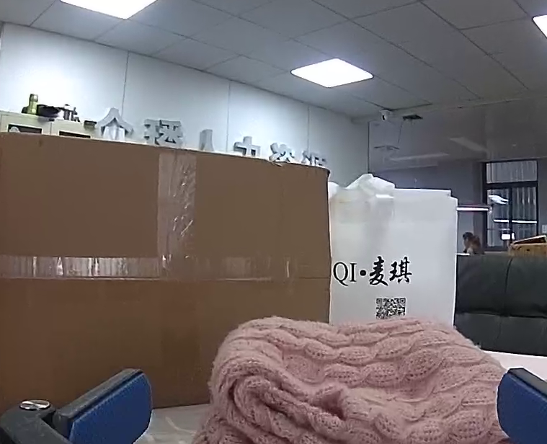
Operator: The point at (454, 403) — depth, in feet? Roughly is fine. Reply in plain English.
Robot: That's 1 ft.
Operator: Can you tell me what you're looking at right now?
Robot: I see a folded pink knitted item between my blue-padded gripper jaws, with a large cardboard box and a white bag behind it in an office-like room.
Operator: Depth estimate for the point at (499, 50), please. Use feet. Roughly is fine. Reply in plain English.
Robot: Roughly 13 ft.
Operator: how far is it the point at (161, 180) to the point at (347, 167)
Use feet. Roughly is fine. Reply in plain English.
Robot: They're about 18 ft apart.
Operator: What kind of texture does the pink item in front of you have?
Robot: It has a chunky, wavy cable-knit texture.
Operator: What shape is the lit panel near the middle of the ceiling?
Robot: Flat and four-sided
